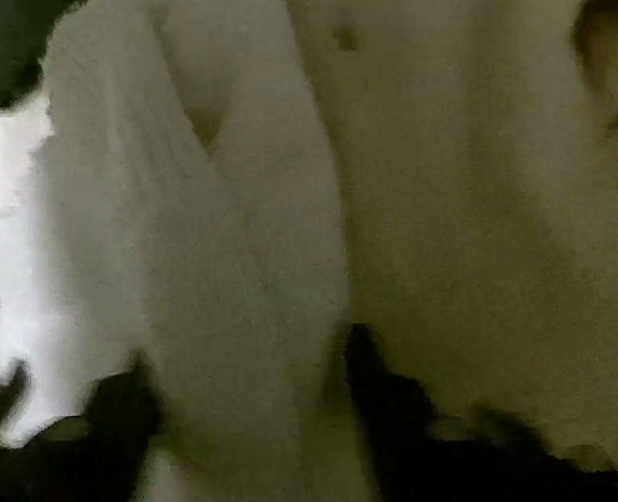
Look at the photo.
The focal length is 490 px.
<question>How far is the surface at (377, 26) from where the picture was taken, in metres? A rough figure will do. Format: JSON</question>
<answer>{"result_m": 0.10}</answer>
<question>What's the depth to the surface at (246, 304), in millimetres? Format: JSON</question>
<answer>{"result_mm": 109}</answer>
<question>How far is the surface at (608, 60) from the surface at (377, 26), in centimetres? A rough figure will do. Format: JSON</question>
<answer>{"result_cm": 5}</answer>
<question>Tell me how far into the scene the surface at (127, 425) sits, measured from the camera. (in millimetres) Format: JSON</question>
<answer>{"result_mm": 88}</answer>
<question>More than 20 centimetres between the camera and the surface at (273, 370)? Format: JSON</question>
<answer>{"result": false}</answer>
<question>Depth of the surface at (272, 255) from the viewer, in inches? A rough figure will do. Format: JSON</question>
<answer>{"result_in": 4}</answer>
